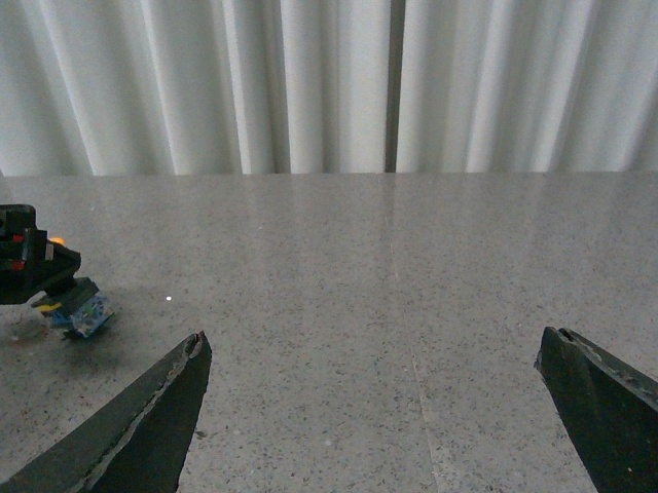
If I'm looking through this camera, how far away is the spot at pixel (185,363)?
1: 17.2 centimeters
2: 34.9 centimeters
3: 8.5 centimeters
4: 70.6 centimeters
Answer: 3
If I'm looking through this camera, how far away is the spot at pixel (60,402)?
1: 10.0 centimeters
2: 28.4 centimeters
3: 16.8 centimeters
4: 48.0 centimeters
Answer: 2
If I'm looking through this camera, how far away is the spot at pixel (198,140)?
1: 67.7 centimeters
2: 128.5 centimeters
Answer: 1
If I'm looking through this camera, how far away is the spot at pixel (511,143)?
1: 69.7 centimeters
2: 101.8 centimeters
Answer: 1
